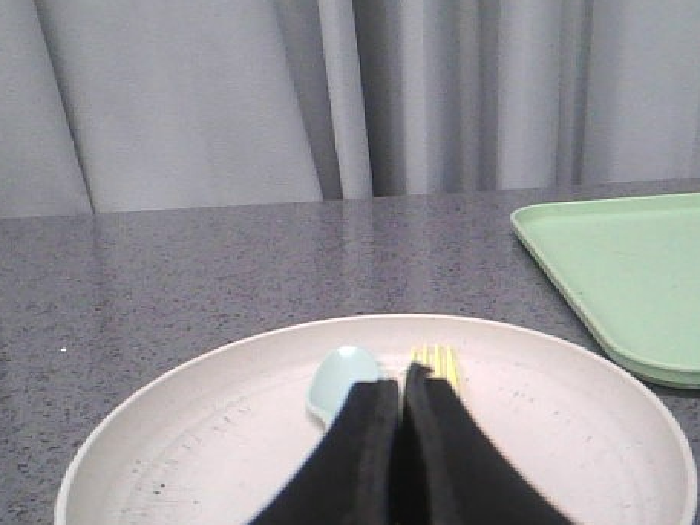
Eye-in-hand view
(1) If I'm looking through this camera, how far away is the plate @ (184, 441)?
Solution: 29.7 cm
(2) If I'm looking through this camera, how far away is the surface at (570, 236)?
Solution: 51.3 cm
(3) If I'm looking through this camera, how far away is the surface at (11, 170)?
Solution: 64.5 cm
